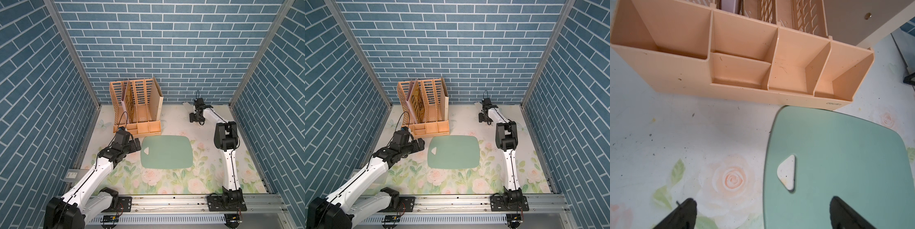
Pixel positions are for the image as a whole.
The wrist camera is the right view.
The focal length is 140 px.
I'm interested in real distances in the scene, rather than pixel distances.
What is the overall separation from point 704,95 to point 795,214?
0.759ft

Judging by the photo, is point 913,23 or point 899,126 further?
point 913,23

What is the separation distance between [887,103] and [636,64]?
492mm

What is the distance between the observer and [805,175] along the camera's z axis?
0.241m

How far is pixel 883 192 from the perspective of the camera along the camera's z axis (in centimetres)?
27.9

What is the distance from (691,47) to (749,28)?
9.1cm

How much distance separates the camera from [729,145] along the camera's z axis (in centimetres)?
21.8

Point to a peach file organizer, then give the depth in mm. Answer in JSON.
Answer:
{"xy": [740, 64], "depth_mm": 193}

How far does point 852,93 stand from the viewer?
25.1cm

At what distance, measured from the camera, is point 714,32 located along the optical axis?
0.183m

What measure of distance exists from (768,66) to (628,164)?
22.1 centimetres

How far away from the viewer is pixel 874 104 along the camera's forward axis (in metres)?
0.333

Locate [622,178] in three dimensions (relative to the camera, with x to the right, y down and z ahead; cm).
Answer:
(-17.7, 7.6, 17.5)

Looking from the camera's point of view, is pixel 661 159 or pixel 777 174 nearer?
pixel 661 159

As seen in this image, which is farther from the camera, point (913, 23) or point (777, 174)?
point (913, 23)

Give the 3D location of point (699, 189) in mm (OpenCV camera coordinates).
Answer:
(-89, 99, 194)

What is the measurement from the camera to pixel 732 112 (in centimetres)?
23.1

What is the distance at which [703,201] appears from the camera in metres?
0.192
